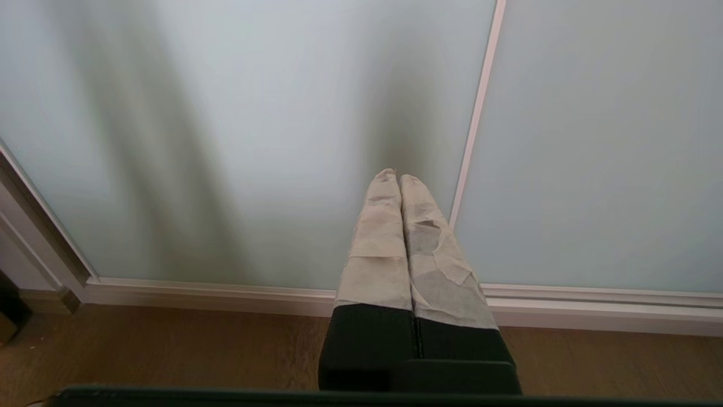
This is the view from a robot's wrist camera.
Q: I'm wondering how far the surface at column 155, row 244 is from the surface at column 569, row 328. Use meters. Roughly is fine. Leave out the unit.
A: 0.95
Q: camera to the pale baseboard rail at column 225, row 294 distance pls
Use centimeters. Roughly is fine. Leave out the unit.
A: 85
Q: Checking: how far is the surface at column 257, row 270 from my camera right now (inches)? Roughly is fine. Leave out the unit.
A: 32
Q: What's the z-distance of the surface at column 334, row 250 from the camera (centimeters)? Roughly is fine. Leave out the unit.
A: 76
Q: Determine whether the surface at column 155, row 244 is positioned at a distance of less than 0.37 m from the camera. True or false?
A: false
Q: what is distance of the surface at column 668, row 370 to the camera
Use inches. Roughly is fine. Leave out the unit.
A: 31
